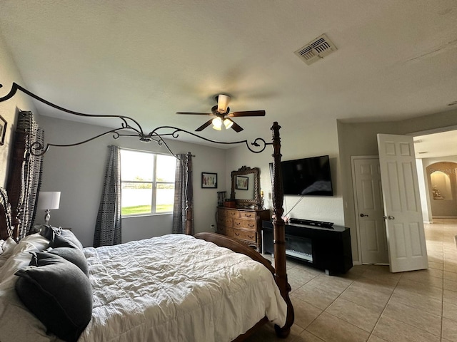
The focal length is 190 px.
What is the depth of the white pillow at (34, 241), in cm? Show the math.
Edge pixels: (19, 242), (49, 242)
Actual size ≈ 27.6 cm
Apparent size = 49 − 19 = 30 px
Depth = focal length × actual size / apparent size = 190 × 27.6 / 30 = 174.8 cm
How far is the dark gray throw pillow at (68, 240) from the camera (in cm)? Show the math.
Edge pixels: (50, 241), (82, 245)
Actual size ≈ 29.7 cm
Apparent size = √((82 − 50)² + (245 − 241)²) = 32 px
Depth = focal length × actual size / apparent size = 190 × 29.7 / 32 = 176.3 cm
